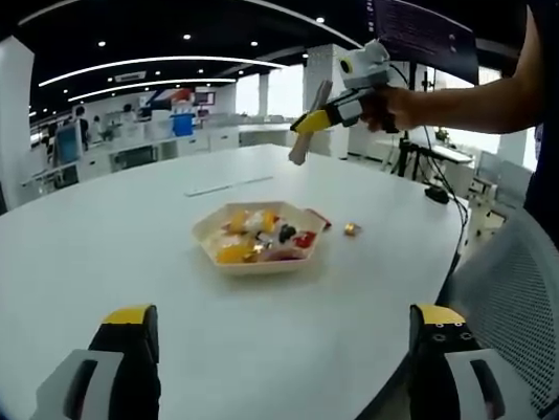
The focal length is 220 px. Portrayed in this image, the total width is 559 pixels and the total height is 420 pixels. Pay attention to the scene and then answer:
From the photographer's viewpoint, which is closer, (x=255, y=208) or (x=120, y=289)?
(x=120, y=289)

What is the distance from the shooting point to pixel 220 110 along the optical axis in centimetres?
558.1

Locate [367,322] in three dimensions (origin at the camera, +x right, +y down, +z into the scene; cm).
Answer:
(10.4, 13.1, 22.1)

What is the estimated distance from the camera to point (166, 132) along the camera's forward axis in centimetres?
223.0

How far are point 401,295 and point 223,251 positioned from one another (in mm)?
261

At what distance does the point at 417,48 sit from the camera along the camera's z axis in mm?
612

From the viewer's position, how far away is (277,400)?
14.0 cm

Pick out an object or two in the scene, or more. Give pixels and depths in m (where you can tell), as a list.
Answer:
- round white table [95,263]: 0.283 m
- stand [403,156]: 0.980 m
- cream hexagonal tray [213,244]: 0.346 m
- mesh chair [524,305]

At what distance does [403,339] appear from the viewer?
0.623ft

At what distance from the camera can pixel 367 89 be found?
10.92 inches

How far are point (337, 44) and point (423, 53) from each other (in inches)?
164.71

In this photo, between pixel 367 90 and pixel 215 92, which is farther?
pixel 215 92

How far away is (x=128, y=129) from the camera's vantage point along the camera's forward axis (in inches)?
71.54

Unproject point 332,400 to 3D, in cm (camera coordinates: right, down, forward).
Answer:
(4.6, 16.8, 13.7)

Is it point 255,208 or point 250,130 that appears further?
point 250,130

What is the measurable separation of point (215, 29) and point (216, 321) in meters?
4.698

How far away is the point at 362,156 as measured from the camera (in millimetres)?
4809

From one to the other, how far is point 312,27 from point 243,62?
2.778 meters
